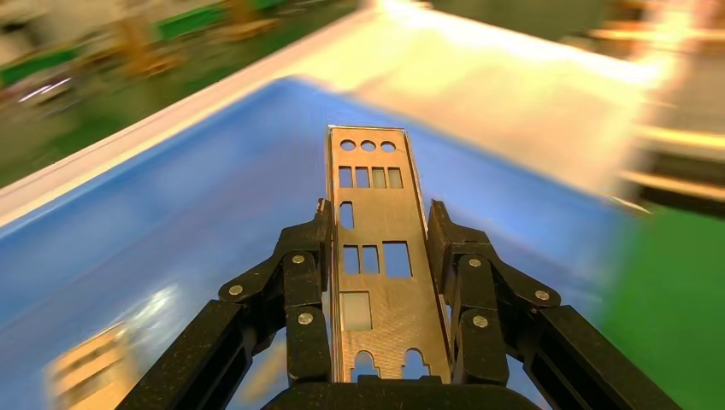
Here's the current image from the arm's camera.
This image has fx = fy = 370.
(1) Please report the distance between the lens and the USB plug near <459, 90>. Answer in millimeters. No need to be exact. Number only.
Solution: no USB plug visible
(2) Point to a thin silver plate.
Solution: <373, 248>
